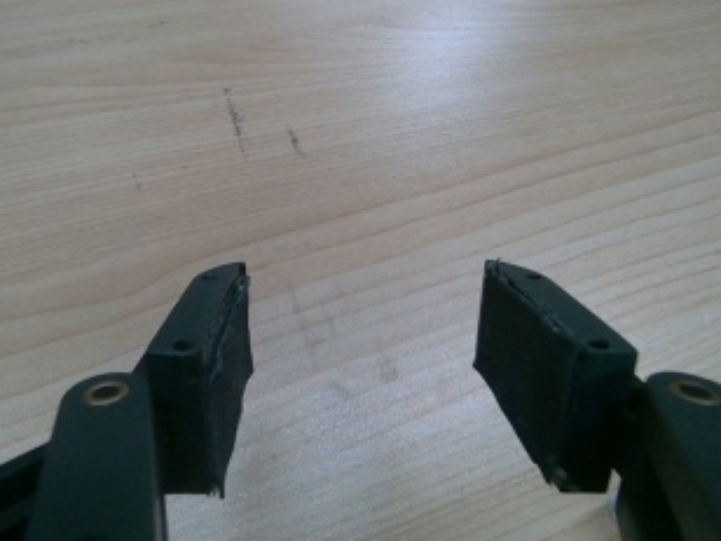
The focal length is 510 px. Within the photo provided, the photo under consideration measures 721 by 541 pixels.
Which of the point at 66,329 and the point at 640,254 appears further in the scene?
the point at 640,254

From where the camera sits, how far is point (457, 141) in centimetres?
21.4

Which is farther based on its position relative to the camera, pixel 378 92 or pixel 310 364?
pixel 378 92

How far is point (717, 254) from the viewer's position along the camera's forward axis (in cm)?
19.8

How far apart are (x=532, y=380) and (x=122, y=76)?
0.210 meters

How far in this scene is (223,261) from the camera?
173mm

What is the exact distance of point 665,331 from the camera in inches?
7.03

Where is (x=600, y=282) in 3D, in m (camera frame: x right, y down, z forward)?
(0.083, 0.004, 0.186)

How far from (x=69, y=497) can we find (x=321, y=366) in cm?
11.0

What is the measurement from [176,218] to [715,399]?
0.161 metres

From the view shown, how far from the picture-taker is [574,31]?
0.261 m

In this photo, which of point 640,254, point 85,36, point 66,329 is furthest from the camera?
point 85,36

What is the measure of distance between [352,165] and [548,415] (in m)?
0.140

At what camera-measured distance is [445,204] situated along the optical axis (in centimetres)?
19.6

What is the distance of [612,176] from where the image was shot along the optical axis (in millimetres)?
212

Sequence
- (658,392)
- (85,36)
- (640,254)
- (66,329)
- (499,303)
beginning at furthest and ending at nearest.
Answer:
1. (85,36)
2. (640,254)
3. (66,329)
4. (499,303)
5. (658,392)

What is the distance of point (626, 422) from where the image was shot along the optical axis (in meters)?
0.075

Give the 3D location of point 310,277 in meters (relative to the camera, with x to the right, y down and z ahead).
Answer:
(-0.018, 0.002, 0.173)

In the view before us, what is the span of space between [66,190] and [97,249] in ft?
0.101

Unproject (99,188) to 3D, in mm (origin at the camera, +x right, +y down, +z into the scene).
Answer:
(-98, -31, 182)

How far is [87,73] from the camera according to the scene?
0.212 m

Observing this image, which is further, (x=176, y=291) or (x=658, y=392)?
(x=176, y=291)

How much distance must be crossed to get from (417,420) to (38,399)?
0.370 feet
